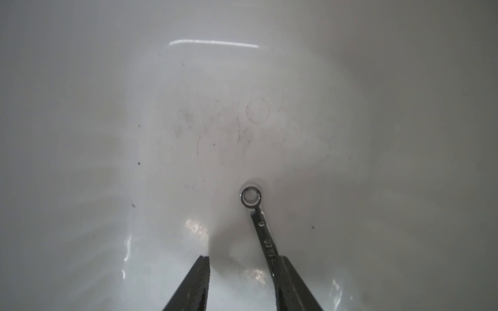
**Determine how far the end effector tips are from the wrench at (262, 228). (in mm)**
18 mm.

